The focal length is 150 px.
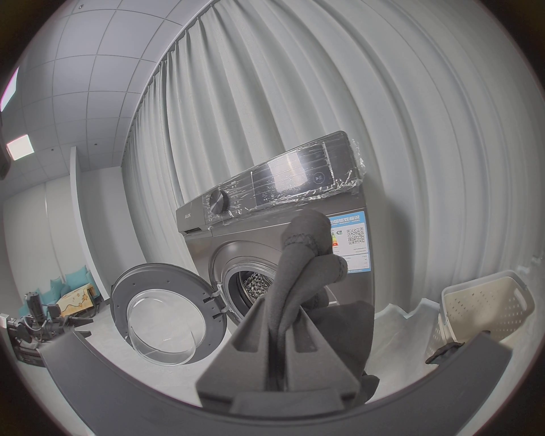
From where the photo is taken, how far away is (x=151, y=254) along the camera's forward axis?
2.334 meters

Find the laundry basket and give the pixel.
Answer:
(487, 306)

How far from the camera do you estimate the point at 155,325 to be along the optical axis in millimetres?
368

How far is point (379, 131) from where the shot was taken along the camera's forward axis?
480 mm

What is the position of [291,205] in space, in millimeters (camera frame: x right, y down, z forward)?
(34, -23, 258)

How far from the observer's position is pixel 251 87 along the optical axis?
0.689m

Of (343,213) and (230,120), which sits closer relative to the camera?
(343,213)

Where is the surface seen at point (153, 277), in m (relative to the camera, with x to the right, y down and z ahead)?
(-0.399, 0.197, 0.384)

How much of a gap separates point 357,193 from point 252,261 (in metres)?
0.290

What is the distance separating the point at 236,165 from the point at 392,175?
2.699ft

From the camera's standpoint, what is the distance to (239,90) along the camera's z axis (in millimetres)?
704

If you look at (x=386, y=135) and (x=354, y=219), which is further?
(x=386, y=135)

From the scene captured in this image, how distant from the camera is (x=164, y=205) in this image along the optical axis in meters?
1.427

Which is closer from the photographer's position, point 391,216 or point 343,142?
point 343,142

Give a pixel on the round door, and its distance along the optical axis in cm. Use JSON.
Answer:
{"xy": [164, 313], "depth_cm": 38.5}

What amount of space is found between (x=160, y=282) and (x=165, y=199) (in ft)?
4.333

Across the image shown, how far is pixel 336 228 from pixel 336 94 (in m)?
0.618

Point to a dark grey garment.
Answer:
[306,255]

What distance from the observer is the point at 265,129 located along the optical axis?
73.3 cm

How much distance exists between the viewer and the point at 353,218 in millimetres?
217
